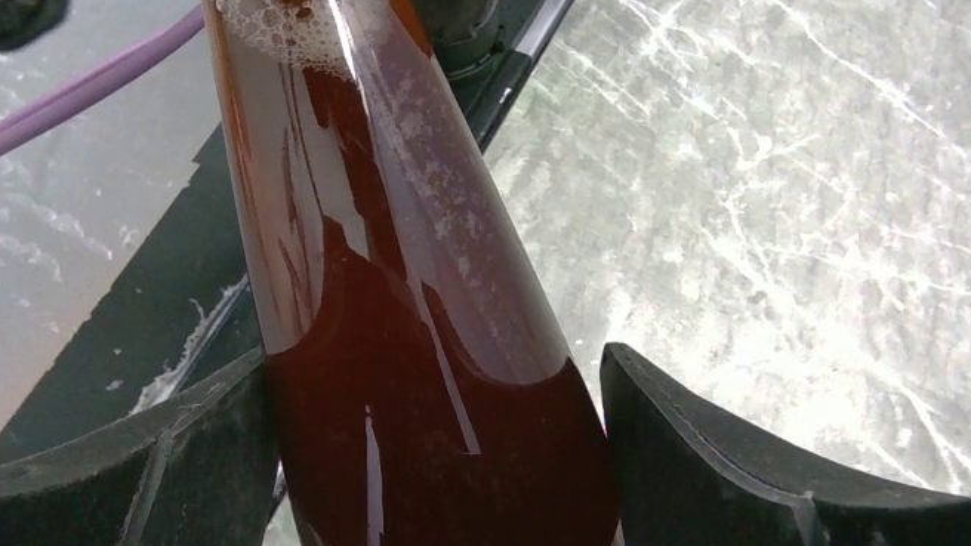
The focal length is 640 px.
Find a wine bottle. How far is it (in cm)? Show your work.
Position in the image: (449, 465)
Opposite edges: (256, 307), (527, 259)
Span in the image = sqrt((527 - 256)^2 + (307 - 259)^2) = 275 px
Actual span: about 4.8 cm
Depth = focal length * actual span / span in the image = 640 * 4.8 / 275 = 11.2 cm
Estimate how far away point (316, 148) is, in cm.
9.8
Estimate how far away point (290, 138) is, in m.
0.098
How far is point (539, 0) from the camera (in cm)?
35.3
